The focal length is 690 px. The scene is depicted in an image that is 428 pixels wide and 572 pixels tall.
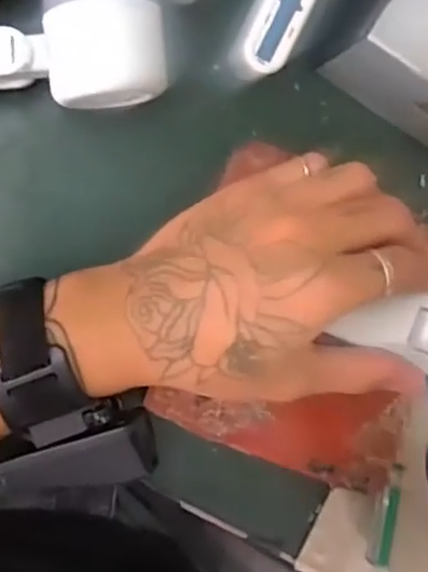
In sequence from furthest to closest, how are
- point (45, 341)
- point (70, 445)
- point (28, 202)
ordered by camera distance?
point (28, 202)
point (70, 445)
point (45, 341)

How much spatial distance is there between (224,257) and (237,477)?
163 millimetres

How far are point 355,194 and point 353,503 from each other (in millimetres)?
189

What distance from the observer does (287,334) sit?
287 mm

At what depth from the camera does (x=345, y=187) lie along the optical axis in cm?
31.0

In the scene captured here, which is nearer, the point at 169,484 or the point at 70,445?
the point at 70,445

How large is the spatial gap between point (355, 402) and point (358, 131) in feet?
0.48

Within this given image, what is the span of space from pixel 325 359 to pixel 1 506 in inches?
10.66

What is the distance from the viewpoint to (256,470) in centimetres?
40.6

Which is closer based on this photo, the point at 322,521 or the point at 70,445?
the point at 70,445

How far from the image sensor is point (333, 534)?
1.329ft

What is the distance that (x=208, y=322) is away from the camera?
0.947ft

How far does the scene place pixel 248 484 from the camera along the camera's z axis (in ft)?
1.32

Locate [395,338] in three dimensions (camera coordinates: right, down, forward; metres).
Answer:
(0.084, 0.023, 0.334)

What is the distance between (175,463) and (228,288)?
15.3cm

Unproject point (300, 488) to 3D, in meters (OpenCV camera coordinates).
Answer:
(0.047, 0.109, 0.401)

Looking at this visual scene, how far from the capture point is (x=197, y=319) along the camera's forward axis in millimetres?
290

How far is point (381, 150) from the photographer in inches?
15.36

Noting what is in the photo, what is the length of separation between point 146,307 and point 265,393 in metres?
0.06

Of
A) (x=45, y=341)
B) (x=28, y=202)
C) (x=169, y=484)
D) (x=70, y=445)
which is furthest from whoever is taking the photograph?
(x=169, y=484)

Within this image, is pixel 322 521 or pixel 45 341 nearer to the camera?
pixel 45 341

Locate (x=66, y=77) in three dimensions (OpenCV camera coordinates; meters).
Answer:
(-0.072, -0.101, 0.321)

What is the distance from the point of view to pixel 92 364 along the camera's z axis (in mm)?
295
